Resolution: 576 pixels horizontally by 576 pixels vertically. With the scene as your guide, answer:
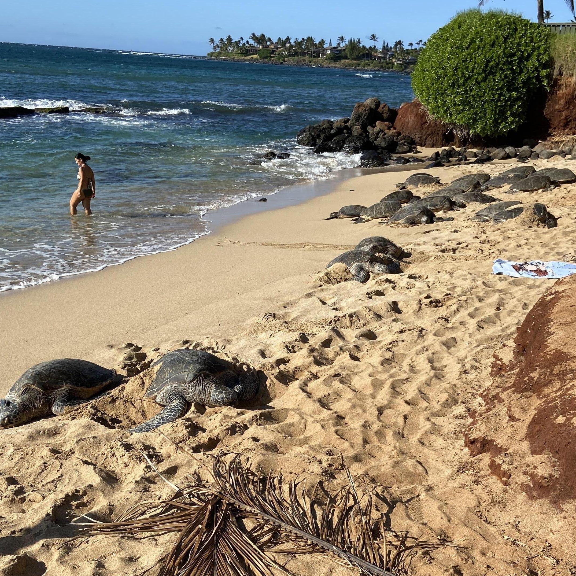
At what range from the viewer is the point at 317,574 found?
288 cm

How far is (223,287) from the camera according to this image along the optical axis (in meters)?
7.84

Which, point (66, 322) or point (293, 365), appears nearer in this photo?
point (293, 365)

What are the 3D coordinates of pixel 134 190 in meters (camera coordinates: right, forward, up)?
(-3.49, 14.20, 2.24)

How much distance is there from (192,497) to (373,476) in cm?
105

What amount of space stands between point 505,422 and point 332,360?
6.01ft

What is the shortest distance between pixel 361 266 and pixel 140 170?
34.8 feet

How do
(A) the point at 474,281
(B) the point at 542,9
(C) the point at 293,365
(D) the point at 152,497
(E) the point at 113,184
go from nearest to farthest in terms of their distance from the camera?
(D) the point at 152,497 < (C) the point at 293,365 < (A) the point at 474,281 < (E) the point at 113,184 < (B) the point at 542,9

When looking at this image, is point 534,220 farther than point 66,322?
Yes

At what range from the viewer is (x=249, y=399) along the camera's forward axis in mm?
4840

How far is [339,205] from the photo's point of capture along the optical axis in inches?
515

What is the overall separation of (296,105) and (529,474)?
38.7 m

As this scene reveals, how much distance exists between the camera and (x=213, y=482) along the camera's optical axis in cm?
362

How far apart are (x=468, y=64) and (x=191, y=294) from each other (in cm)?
1232

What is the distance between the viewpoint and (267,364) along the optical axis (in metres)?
5.30

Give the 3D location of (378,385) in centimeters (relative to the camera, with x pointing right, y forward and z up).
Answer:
(70, 480, -75)

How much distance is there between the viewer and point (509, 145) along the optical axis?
57.2ft

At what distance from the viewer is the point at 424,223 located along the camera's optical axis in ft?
34.1

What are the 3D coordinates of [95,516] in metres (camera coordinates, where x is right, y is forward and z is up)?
(-1.04, 3.54, -1.24)

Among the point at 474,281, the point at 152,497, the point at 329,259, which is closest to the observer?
the point at 152,497

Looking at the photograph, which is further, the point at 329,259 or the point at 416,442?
the point at 329,259

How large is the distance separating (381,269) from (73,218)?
20.8 feet

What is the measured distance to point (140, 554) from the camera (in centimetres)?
316
